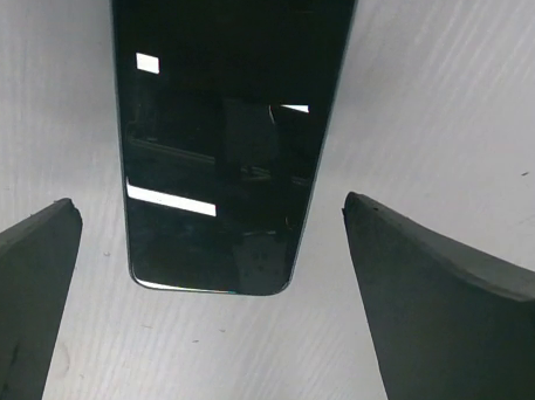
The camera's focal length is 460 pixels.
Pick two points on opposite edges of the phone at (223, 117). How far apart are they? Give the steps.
Real span ≈ 7.2 cm
Edge pixels: (118, 111), (326, 123)
Apparent span = √((326 - 118)² + (123 - 111)²) = 208 px
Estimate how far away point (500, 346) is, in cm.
6.8
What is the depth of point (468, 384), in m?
0.077
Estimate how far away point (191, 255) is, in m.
0.194
